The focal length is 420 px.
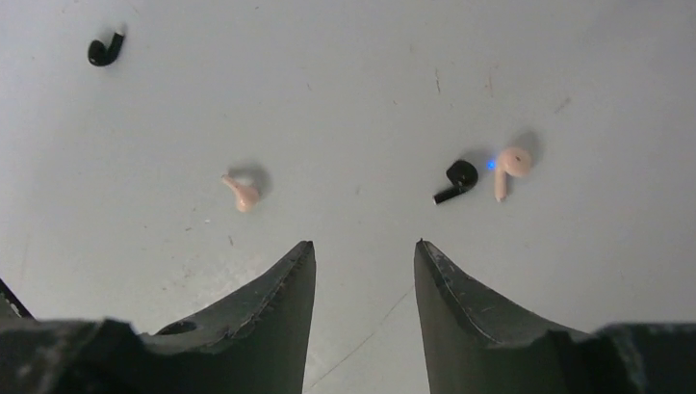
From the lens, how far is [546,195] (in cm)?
22.7

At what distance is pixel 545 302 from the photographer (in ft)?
0.788

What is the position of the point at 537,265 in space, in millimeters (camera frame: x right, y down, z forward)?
(111, 40, 237)

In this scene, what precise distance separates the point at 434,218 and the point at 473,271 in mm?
40

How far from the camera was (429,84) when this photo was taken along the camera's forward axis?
235 millimetres

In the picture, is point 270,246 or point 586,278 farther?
point 270,246

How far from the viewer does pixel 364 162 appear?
25.9 centimetres

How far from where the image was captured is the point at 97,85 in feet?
1.042

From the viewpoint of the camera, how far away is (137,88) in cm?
30.5

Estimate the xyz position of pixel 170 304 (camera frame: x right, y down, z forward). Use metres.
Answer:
(-0.145, 0.089, 0.345)

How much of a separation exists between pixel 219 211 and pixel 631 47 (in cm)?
27.1

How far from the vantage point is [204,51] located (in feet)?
0.918

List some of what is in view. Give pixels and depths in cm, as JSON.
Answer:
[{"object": "black earbud", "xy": [457, 180], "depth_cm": 23.7}]

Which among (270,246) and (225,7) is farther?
(270,246)

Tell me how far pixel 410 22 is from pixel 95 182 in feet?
0.908

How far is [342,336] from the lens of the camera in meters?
0.295

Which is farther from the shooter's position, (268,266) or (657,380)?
(268,266)

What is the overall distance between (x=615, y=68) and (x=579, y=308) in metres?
0.134
